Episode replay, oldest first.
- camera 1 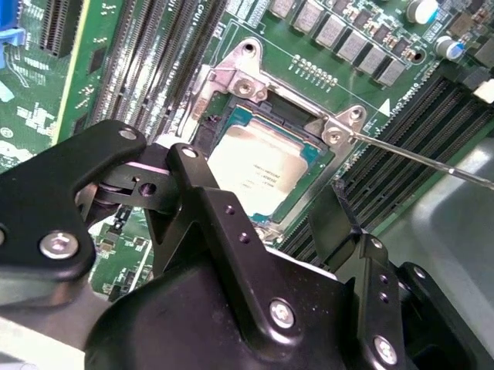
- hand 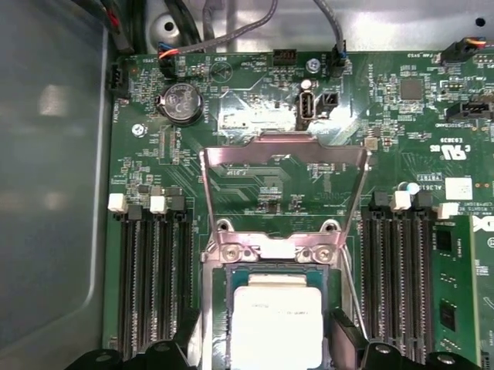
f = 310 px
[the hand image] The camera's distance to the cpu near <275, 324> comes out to fifteen centimetres.
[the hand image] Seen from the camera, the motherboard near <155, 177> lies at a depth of sixteen centimetres.
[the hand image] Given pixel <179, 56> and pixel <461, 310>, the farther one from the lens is pixel <179, 56>.
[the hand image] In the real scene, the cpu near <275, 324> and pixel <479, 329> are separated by ten centimetres, point to point.
